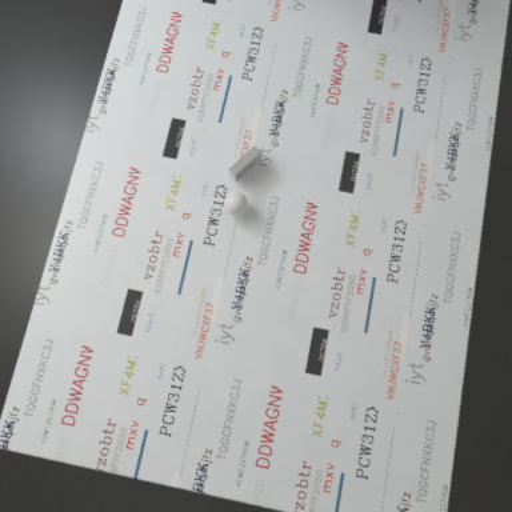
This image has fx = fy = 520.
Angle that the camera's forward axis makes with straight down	12°
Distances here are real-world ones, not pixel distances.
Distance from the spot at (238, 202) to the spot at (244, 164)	7 centimeters
